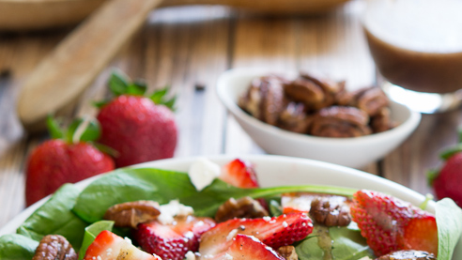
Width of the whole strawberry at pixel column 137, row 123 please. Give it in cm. 4.2
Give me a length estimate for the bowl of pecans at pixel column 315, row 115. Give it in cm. 10.0
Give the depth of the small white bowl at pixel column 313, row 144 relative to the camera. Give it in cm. 61.4
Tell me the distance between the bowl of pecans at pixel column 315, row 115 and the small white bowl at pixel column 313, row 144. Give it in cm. 2.0
